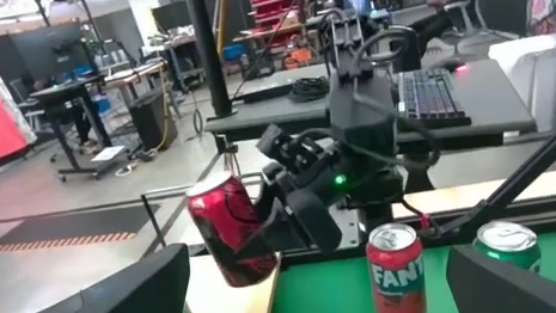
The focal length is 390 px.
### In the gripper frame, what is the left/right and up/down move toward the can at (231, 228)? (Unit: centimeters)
6.7 cm left, 11.8 cm down

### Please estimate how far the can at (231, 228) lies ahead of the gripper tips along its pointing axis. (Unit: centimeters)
27.2 cm

